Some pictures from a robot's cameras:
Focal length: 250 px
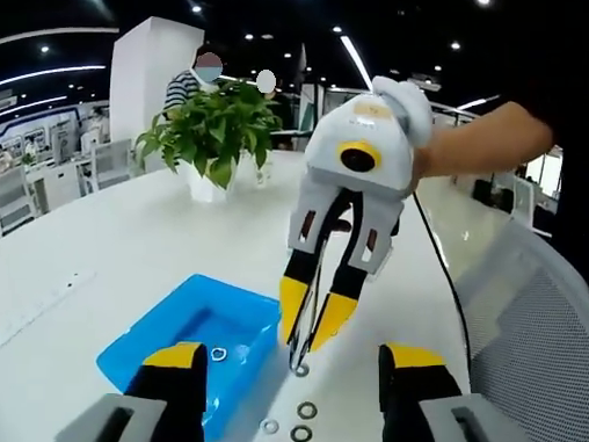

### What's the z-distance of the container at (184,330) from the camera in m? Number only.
0.246

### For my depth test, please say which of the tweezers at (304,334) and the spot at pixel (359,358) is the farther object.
spot at pixel (359,358)

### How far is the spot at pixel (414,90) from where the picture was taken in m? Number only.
0.137

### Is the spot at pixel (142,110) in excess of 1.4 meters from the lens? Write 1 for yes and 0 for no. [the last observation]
1

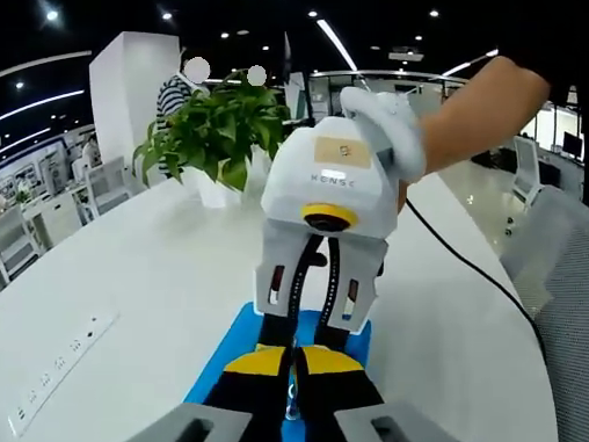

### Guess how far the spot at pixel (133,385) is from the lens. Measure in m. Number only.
0.178

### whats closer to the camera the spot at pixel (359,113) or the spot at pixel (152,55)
spot at pixel (359,113)

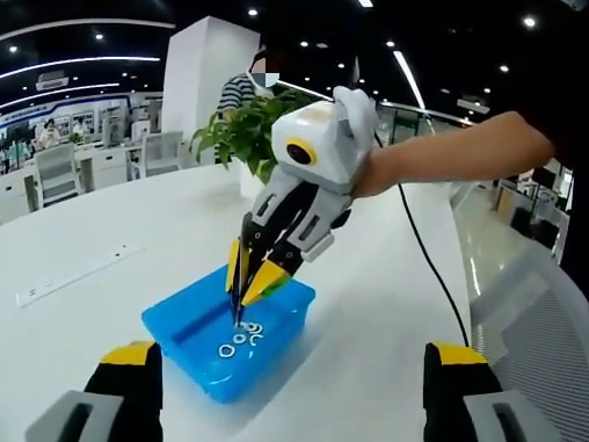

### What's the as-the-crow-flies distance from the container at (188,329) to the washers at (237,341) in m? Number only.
0.064

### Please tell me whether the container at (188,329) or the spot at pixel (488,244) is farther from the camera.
spot at pixel (488,244)

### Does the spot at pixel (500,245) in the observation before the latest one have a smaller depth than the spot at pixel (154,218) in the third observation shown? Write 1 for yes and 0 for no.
0

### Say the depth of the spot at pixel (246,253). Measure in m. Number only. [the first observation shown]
0.431

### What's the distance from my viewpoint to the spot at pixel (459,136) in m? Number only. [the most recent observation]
0.222

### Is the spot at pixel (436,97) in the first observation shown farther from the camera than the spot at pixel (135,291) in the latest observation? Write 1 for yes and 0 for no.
1

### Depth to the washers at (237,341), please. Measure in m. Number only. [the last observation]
0.251

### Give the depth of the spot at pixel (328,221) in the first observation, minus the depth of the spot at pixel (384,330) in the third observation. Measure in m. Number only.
-0.096

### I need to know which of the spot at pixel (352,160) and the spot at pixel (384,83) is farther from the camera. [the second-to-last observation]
spot at pixel (384,83)

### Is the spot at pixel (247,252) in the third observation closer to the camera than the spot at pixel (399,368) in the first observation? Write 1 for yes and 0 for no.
0

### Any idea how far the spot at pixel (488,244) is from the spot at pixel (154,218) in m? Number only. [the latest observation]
4.004

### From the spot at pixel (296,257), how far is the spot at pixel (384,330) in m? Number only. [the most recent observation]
0.189

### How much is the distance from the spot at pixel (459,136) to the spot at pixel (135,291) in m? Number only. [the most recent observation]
0.482

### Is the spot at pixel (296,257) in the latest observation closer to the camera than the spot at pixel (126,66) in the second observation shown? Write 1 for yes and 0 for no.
1

